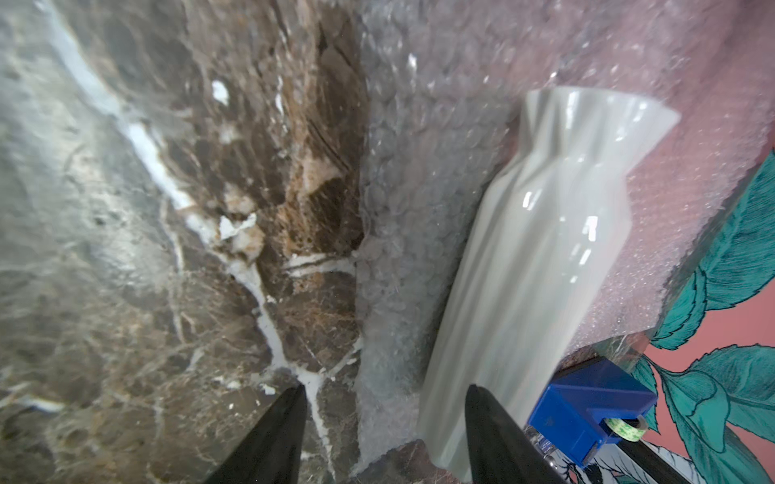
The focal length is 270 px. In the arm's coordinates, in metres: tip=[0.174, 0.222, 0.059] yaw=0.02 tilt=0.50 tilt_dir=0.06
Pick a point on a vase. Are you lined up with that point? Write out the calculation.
Vase: pixel (545, 251)
Spot straight below the gripper: (339, 320)
Offset right in the image ≈ 0.073 m
Offset up in the image ≈ 0.039 m
Image right, in the arm's axes = (cos(yaw), sin(yaw)) = (cos(0.02), sin(0.02)) = (1.000, 0.020)
Image up, in the arm's axes = (-sin(yaw), cos(yaw)) = (-0.020, 1.000)
Move = offset right · image right + offset up · image up = 0.073 · (1.000, 0.020) + 0.039 · (-0.020, 1.000) = (0.072, 0.040) m
Target = tip + move = (0.174, 0.222) + (0.072, 0.040) = (0.246, 0.262) m
Length of the move = √(0.072² + 0.040²) = 0.082 m
Lined up (within 0.02 m)? 0.082 ≥ 0.02, so no
